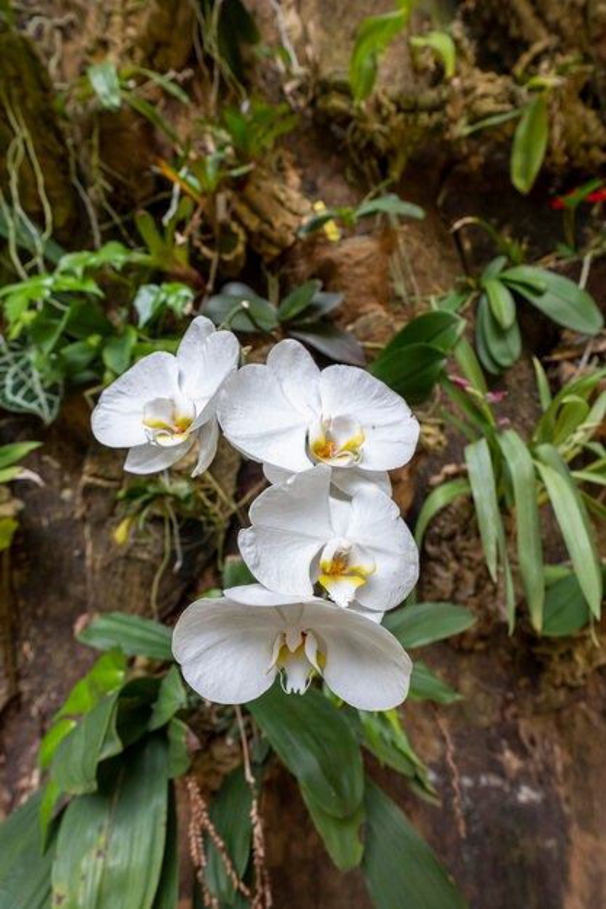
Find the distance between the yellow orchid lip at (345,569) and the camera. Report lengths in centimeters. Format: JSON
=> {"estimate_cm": 24.1}
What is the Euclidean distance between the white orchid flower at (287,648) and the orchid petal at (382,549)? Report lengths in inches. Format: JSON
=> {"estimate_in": 2.4}
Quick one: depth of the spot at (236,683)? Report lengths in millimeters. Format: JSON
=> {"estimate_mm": 249}
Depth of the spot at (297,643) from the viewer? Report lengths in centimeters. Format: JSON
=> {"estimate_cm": 24.4}
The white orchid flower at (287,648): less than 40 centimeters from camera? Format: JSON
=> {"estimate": true}
